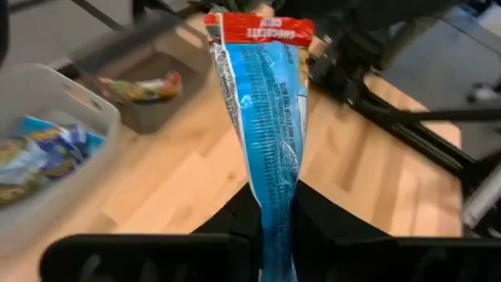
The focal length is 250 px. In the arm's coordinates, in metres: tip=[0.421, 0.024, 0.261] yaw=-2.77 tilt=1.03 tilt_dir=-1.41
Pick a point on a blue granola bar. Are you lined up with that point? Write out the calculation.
Blue granola bar: at (262, 117)
Going straight down, the gripper lands at: (275, 187)
Error right in the picture ≈ -0.019 m
Error up in the picture ≈ 0.007 m
Picture right, in the arm's axes = (cos(yaw), sin(yaw)) = (cos(-2.77), sin(-2.77)) = (-0.932, -0.363)
Picture up, in the arm's axes = (-sin(yaw), cos(yaw)) = (0.363, -0.932)
Move = error right * picture right + error up * picture up = -0.019 * (-0.932, -0.363) + 0.007 * (0.363, -0.932) = (0.020, 0.000) m
Target = tip + move = (0.421, 0.024) + (0.020, 0.000) = (0.441, 0.024) m
Distance to move = sqrt(0.020^2 + 0.000^2) = 0.02000 m
Lined up (within 0.02 m)? 0.02000 >= 0.02, so no
